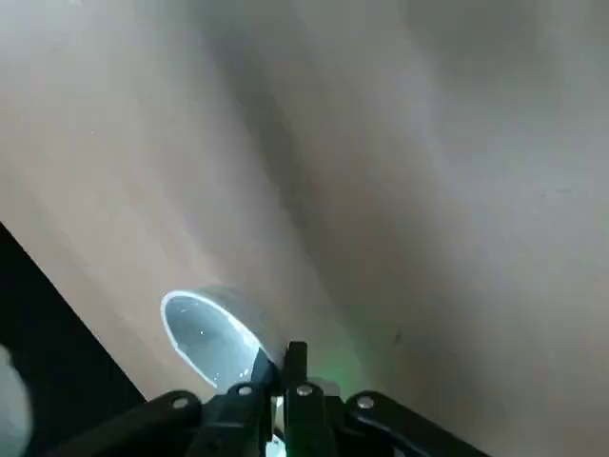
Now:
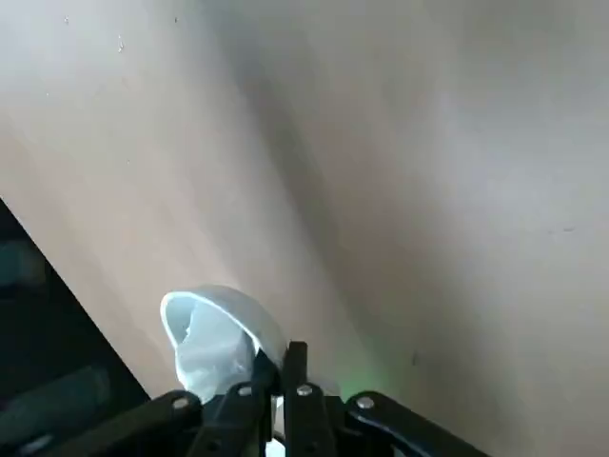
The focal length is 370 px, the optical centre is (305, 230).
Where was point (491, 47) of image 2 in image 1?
out of view
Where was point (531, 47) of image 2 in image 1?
out of view
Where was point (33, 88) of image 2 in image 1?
out of view
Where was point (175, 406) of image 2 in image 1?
on the gripper
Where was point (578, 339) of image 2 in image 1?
[567, 310]
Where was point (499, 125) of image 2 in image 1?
[489, 71]
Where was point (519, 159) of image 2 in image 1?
[510, 111]
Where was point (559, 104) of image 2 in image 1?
[559, 43]
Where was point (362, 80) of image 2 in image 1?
[338, 24]
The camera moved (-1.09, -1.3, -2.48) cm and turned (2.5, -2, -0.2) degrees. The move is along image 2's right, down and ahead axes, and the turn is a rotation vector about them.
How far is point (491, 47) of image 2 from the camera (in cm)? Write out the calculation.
In image 1: out of view, so can't triangulate
Depth: about 20.6 cm
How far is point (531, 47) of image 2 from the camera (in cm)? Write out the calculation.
In image 1: out of view, so can't triangulate
Depth: about 19.6 cm
